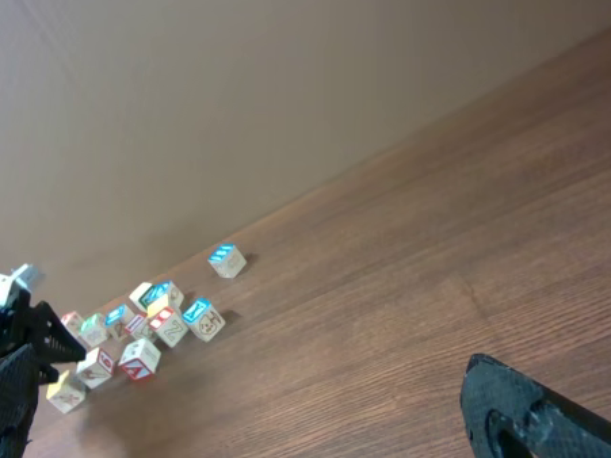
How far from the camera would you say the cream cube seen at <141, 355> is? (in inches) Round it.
18
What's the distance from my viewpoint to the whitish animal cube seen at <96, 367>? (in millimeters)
513
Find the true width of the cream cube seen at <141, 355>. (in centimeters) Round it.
4
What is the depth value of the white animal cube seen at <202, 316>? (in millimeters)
459
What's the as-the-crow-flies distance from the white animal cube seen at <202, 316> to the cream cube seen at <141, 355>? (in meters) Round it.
0.08
